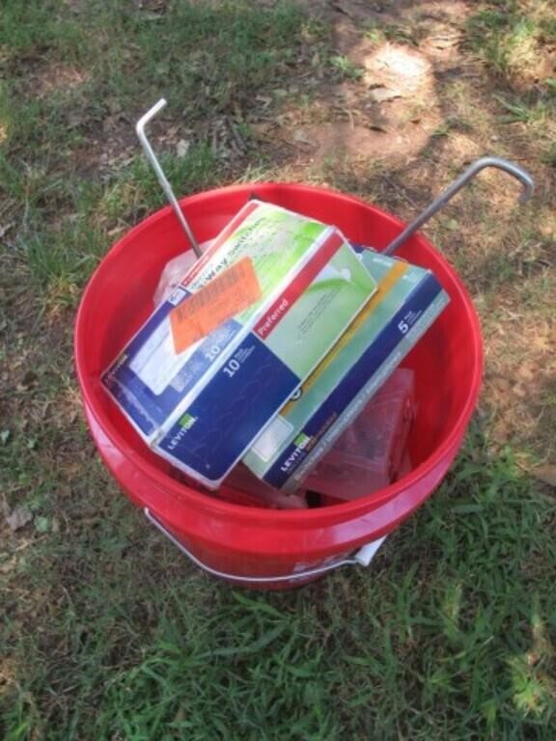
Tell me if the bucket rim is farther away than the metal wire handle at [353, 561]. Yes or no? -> no
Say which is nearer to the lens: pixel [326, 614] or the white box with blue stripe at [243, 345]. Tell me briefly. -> The white box with blue stripe at [243, 345] is the nearer one.
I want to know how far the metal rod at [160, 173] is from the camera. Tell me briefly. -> I'd say 88.0 centimeters.
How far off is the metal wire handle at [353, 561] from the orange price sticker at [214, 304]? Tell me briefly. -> 24.1 centimeters or so.
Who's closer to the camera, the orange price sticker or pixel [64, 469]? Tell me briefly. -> That's the orange price sticker.
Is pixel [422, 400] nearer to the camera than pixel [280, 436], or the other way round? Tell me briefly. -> Going with pixel [280, 436].
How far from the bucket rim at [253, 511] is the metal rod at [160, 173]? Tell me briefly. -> It's about 27.9 centimeters.
